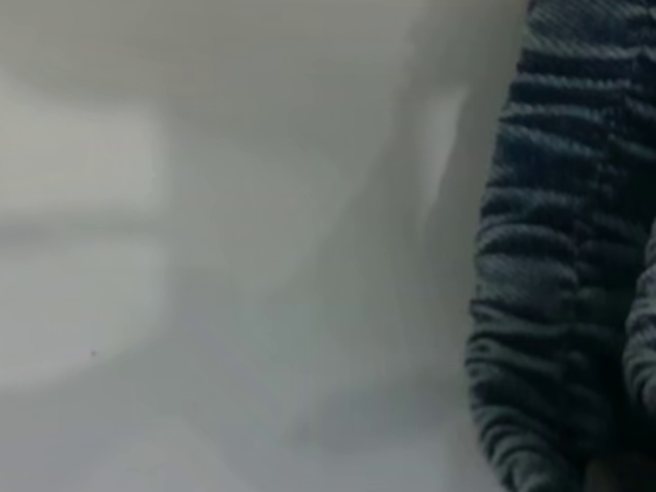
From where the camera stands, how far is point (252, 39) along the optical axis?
26.5 centimetres

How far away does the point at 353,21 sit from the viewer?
0.27m

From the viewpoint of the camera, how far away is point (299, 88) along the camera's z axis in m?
0.27

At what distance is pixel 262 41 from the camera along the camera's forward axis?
26.6cm

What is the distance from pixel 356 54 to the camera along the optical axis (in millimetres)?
269
